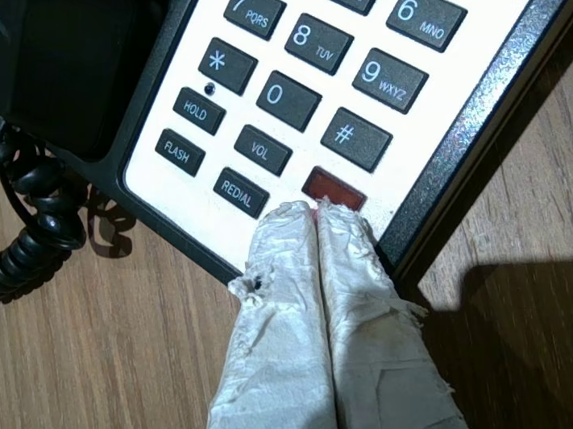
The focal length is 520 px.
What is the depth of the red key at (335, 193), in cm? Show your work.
Real size ~ 1.5 cm
Edge pixels: (307, 178), (360, 208)
Size in pixels = sqrt((360 - 307)**2 + (208 - 178)**2) = 61 px
Depth = focal length * real size / size in pixels = 520 * 1.5 / 61 = 12.8 cm
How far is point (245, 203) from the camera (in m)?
0.135
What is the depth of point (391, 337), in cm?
8.6
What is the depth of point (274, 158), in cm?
13.1
